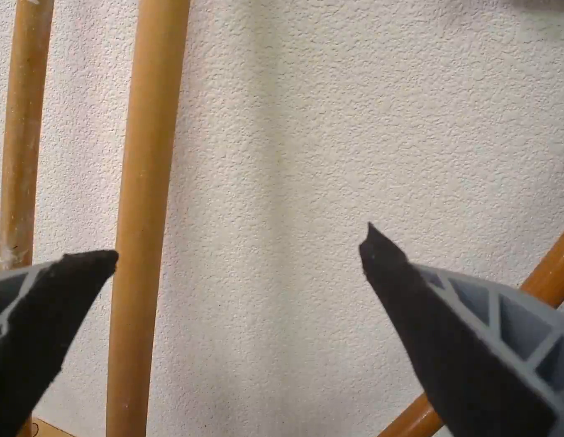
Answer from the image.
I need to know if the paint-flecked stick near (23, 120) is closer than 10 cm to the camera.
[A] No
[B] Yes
A
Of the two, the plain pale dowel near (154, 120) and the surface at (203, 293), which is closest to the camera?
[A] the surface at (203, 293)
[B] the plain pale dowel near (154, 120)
B
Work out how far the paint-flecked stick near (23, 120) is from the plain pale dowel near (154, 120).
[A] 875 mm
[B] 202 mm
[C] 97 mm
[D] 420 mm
C
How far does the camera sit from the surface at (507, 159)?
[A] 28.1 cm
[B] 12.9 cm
A
